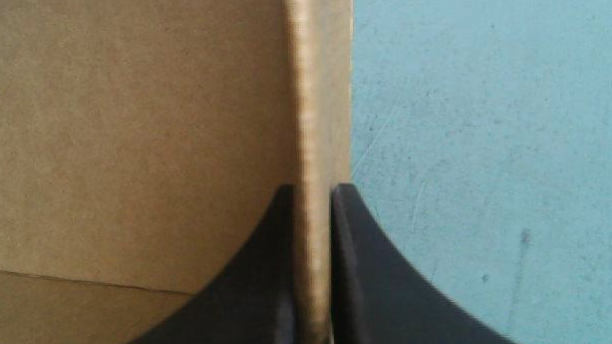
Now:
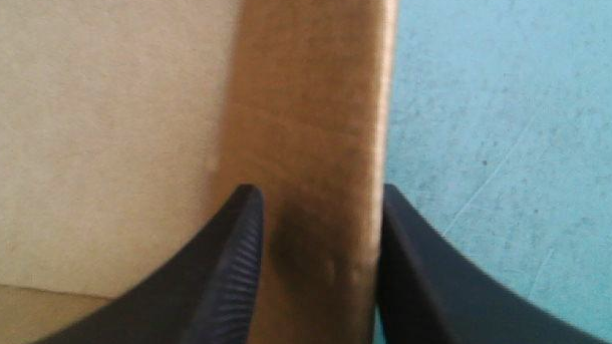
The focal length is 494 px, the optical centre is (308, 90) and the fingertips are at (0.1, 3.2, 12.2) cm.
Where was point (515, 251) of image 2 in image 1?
[399, 185]
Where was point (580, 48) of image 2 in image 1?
[422, 54]
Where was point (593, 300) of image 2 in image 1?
[458, 216]
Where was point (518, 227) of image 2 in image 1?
[398, 169]
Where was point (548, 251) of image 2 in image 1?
[421, 184]
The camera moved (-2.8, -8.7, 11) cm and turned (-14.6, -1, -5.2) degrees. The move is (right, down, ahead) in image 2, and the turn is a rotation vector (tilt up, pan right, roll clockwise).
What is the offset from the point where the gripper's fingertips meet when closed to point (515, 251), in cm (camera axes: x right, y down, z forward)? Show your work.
Match in image 1: (399, 185)
Lens distortion: small
Without the rotation = (399, 185) rotated by (14.6, 1, 5.2) degrees = (403, 66)
Disparity in y = 66 - 251 = -185 px
Pixels from centre = 66 - 90 = -24 px
Depth = (focal length * move down - pixels from centre * move ahead) / disparity = (494 * (-8.7) - (-24) * 11) / (-185) = (-4297.8 - (-264)) / (-185) = -4033.8 / (-185) = 21.8 cm
Right of the camera: about 9.0 cm
Down from the camera: about 7.0 cm
Offset = (right, down, depth) - fingertips = (9.0, 7.0, 21.8) - (0.1, 3.2, 12.2) = (8.9, 3.8, 9.6) cm
Between the fingers? no
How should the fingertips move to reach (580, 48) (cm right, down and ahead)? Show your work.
Match in image 1: (422, 54)
Lens distortion: small
Without the rotation = (422, 54) rotated by (14.6, 1, 5.2) degrees = (446, -66)
Disparity in x = 446 - 580 = -134 px
Pixels from centre = 446 - 308 = 138 px
Depth = (focal length * move right - pixels from centre * move ahead) / disparity = (494 * (-2.8) - 138 * 11) / (-134) = (-1383.2 - 1518) / (-134) = -2901.2 / (-134) = 21.7 cm
Right of the camera: about 11.8 cm
Down from the camera: about -1.8 cm
Offset = (right, down, depth) - fingertips = (11.8, -1.8, 21.7) - (0.1, 3.2, 12.2) = (11.7, -5.0, 9.5) cm
Between the fingers? no
